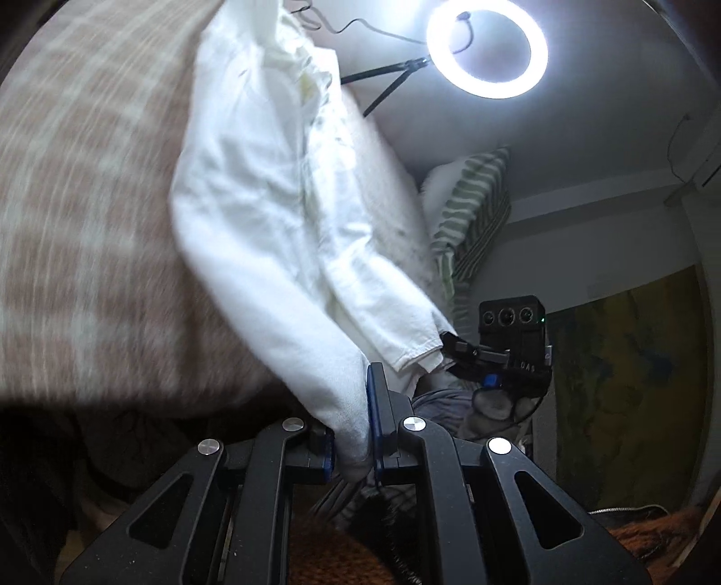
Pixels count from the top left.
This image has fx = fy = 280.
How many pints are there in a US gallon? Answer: Eight pints
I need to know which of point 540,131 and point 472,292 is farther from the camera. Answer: Point 472,292.
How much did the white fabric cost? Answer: The photo can't tell us its price.
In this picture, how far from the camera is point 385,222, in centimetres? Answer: 42.7 centimetres.
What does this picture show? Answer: A black gripper holds a white piece of fabric over a bed with a checked cover, while another black device with a camera holds it nearby and a bright light shines in the background.
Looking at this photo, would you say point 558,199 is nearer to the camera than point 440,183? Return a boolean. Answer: False
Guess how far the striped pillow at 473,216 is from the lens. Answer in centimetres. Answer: 85.7 centimetres.
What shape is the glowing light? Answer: A ring
